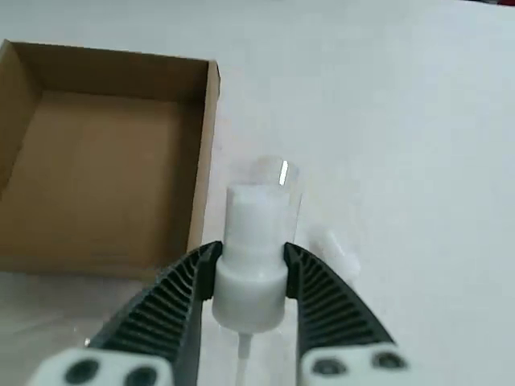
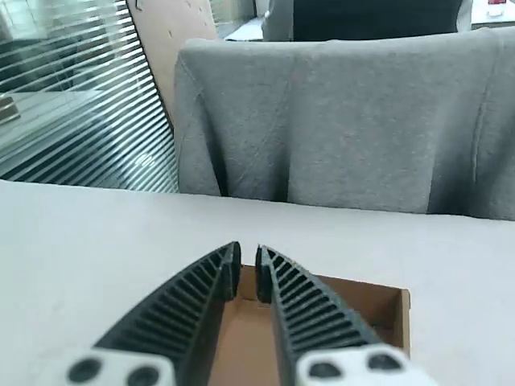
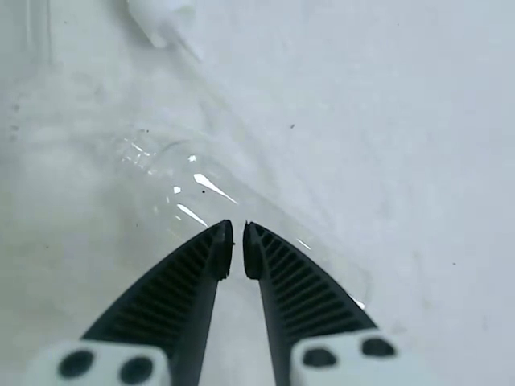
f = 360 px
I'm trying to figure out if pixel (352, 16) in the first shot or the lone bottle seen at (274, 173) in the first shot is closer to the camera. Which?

The lone bottle seen at (274, 173) in the first shot

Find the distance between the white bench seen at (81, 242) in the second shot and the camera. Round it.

44cm

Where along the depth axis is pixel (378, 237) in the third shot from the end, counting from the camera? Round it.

28cm

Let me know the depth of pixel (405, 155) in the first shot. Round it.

31cm

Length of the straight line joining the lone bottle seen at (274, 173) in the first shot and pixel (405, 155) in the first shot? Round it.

12cm

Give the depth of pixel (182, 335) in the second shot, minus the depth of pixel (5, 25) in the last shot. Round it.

-5cm

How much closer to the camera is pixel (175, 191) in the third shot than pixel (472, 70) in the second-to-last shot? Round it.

21cm

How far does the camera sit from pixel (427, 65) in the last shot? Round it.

18cm

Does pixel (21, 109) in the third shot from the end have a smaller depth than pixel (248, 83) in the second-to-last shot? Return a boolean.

True

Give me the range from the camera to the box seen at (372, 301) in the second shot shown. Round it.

30cm

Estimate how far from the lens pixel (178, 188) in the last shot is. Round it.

16cm

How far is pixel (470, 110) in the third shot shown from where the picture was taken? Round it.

19cm

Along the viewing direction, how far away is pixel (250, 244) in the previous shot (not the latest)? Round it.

41cm

